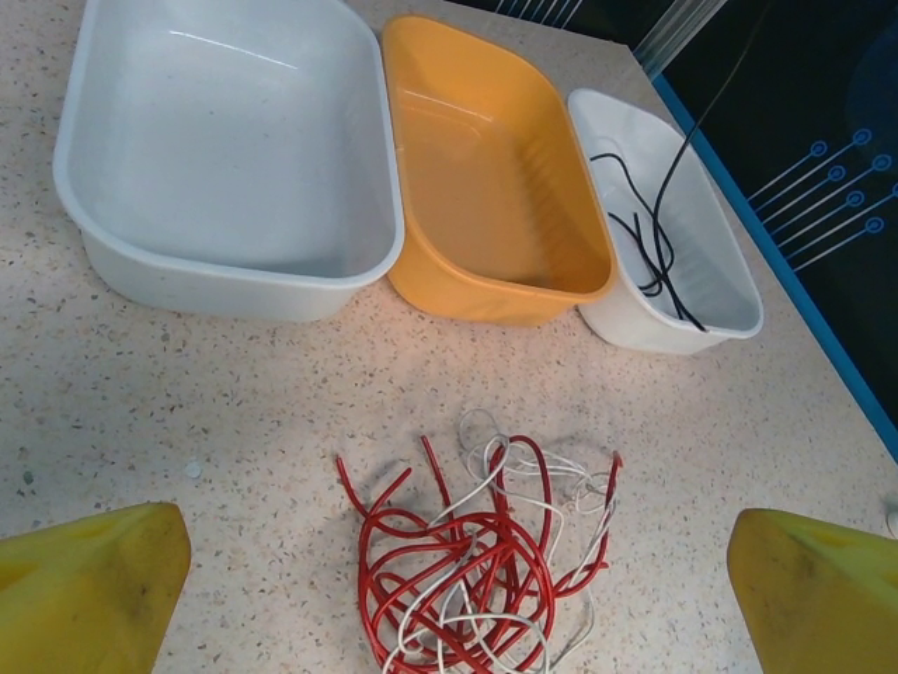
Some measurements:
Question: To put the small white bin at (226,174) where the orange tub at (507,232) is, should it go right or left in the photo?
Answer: right

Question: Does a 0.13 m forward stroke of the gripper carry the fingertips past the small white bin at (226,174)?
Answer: no

